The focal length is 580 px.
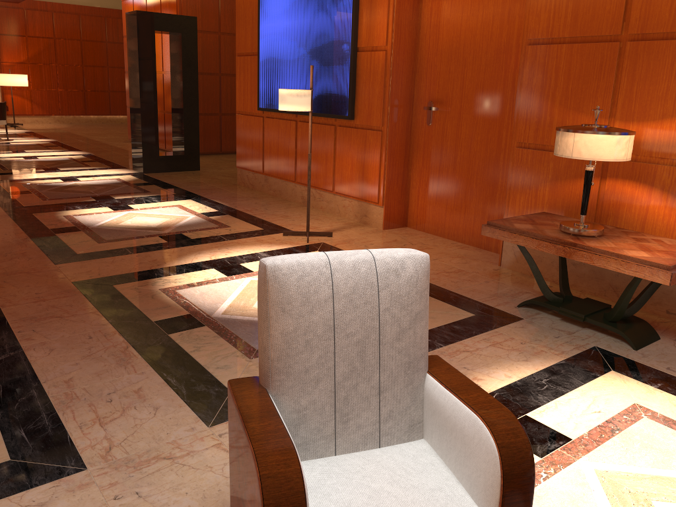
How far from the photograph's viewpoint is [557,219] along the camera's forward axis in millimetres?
4187

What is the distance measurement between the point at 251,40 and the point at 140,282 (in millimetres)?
4610

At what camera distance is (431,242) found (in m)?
5.83

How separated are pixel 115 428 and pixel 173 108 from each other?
820 cm

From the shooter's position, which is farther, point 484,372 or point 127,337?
point 127,337

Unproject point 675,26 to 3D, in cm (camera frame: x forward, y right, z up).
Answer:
(374, 215, 130)

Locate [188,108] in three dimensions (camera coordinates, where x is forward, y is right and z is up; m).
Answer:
(9.68, -2.48, 2.01)

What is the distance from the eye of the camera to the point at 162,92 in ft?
40.1

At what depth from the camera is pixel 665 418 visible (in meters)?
2.77

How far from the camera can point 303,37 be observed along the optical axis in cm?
686

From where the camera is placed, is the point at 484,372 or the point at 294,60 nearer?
the point at 484,372

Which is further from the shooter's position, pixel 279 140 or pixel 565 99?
pixel 279 140

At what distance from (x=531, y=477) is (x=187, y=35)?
30.2 feet

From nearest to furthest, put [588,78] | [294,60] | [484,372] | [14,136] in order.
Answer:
[484,372], [588,78], [294,60], [14,136]

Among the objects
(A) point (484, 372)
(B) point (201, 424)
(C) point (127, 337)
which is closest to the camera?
(B) point (201, 424)

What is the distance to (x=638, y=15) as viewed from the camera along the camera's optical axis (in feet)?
12.8

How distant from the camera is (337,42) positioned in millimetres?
6372

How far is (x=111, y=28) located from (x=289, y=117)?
14.9 metres

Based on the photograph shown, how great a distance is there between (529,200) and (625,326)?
1.42 metres

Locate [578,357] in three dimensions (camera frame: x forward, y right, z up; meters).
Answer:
(3.38, 1.39, -0.74)

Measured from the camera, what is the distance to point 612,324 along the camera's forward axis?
3.63m

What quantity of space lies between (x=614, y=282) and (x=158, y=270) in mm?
3480

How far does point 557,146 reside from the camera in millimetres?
3655
